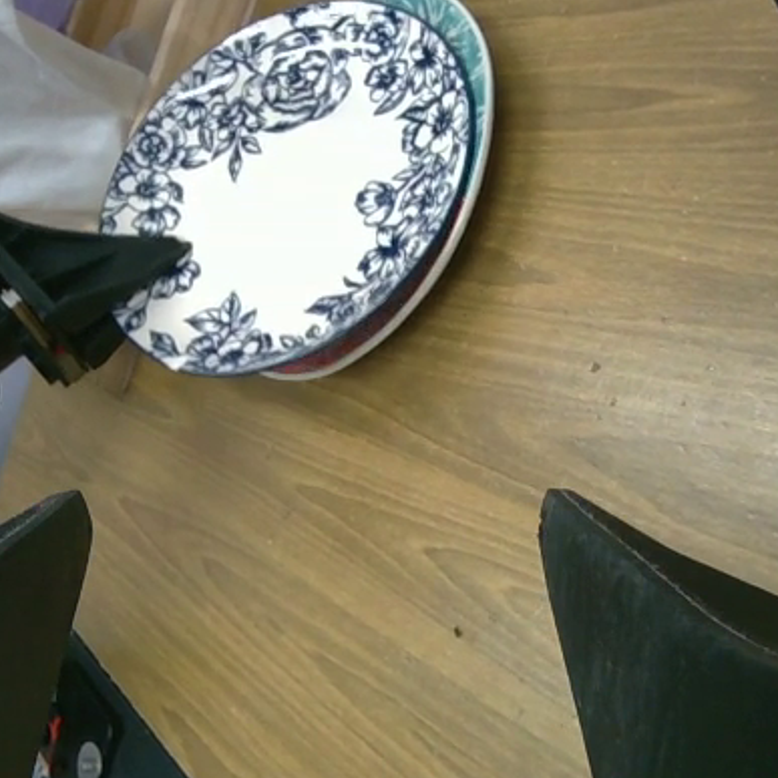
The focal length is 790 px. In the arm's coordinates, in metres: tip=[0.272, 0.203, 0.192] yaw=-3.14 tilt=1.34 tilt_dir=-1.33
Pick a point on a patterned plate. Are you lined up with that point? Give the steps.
Patterned plate: pixel (308, 149)
Going straight down, the gripper lands at: (702, 592)
Gap right in the picture: about -0.152 m
Gap up in the picture: about 0.248 m
Picture right, in the arm's axes = (cos(yaw), sin(yaw)) = (cos(-3.14), sin(-3.14)) = (-1.000, -0.002)
Picture up, in the arm's axes = (-sin(yaw), cos(yaw)) = (0.002, -1.000)
Move = gap right * picture right + gap up * picture up = -0.152 * (-1.000, -0.002) + 0.248 * (0.002, -1.000) = (0.152, -0.248) m
Target = tip + move = (0.272, 0.203) + (0.152, -0.248) = (0.424, -0.045) m
Length of the move = sqrt(0.152^2 + (-0.248)^2) = 0.291 m
Lined up (within 0.02 m)? 0.291 >= 0.02, so no
